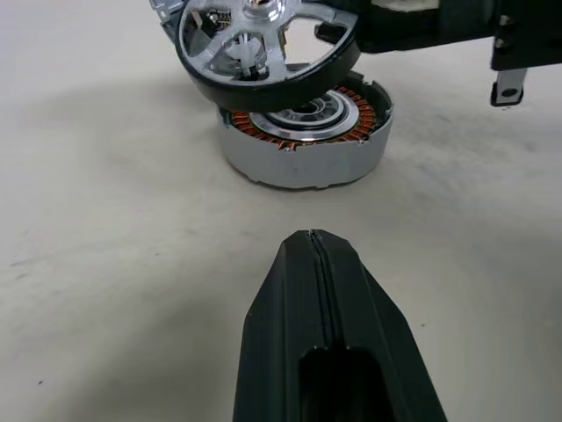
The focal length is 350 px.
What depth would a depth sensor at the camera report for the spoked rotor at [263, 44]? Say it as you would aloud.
Six inches
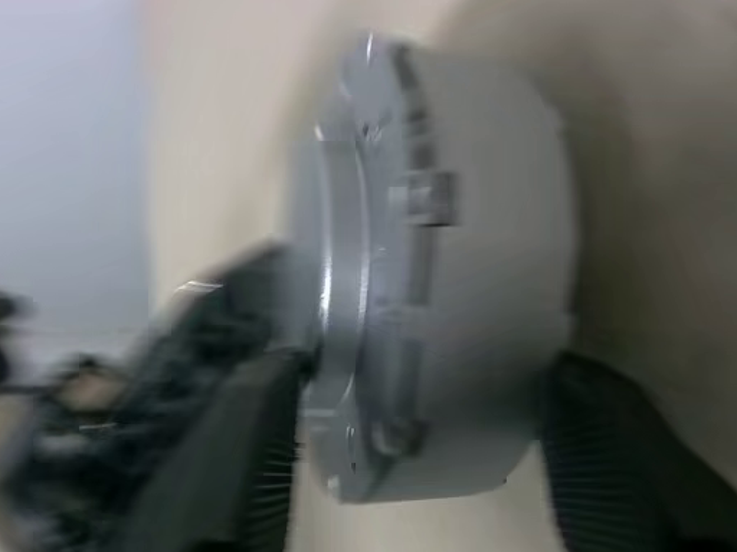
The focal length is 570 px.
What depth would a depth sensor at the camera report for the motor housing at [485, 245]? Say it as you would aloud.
Three inches
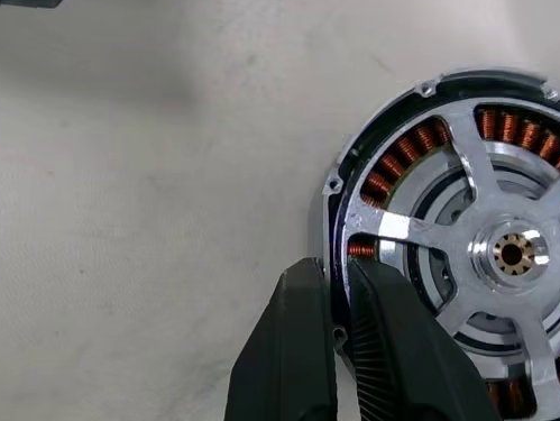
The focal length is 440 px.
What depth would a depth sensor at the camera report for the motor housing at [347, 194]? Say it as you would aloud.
Four inches
